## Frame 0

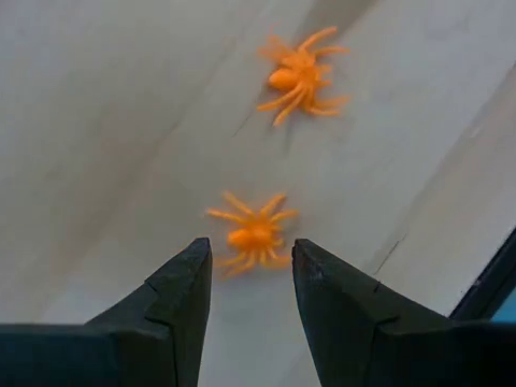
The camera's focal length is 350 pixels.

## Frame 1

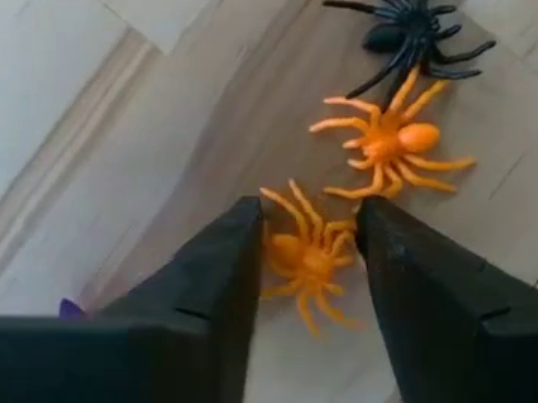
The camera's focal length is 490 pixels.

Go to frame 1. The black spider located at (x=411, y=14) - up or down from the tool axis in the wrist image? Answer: up
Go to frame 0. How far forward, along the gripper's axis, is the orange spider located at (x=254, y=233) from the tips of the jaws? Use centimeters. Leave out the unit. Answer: 0.9
